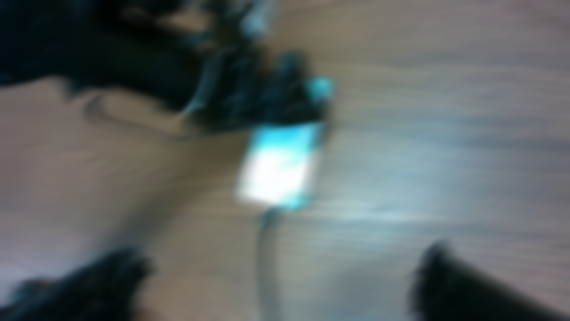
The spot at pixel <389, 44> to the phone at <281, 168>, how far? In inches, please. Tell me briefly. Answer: Around 7.7 inches.
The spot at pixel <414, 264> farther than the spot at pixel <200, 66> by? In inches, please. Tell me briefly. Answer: Looks like 2.2 inches.
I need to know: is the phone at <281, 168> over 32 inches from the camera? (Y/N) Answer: N
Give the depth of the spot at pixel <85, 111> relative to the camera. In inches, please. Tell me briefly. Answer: About 19.2 inches from the camera.
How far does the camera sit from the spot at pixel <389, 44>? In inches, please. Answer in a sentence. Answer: The depth is 13.4 inches.
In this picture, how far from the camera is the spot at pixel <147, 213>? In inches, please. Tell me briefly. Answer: Looks like 15.8 inches.
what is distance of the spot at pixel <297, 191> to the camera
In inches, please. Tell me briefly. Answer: 13.1 inches or so.
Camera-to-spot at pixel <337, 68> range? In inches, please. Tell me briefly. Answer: About 14.0 inches.
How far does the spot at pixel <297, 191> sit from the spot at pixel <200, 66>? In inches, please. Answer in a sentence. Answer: It comes to 6.8 inches.
